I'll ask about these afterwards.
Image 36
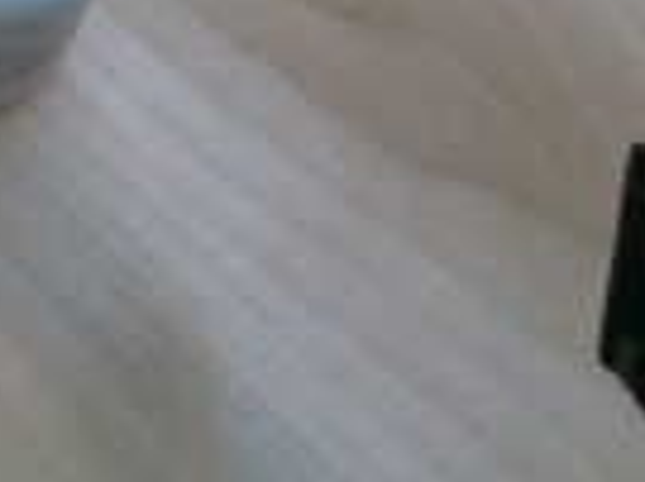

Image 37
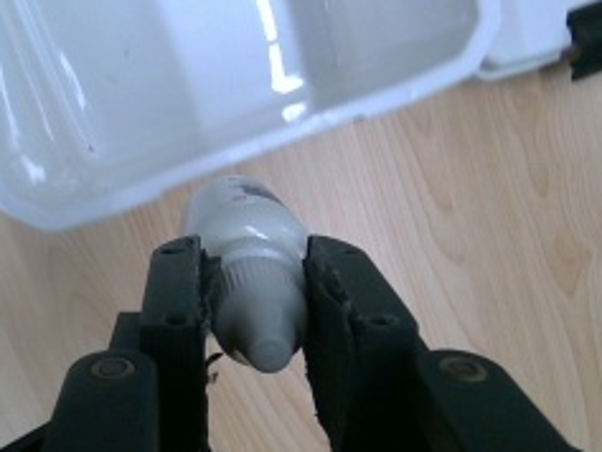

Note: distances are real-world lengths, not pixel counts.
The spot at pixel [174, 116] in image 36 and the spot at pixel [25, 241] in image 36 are 3.2 cm apart.
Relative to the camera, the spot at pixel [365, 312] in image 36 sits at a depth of 17.7 cm.
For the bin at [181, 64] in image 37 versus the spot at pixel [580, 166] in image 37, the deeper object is the spot at pixel [580, 166] in image 37.
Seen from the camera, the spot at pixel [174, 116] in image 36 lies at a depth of 16.9 cm.
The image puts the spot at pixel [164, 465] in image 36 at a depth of 16.1 cm.
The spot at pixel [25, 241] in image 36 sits 15.7 cm from the camera.
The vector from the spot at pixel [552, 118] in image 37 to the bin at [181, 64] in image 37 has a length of 21.2 cm.
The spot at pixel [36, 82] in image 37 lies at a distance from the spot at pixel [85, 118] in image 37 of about 3.0 cm.
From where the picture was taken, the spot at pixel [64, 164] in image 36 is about 16.1 cm away.
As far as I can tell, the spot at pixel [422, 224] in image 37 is 33.9 cm from the camera.
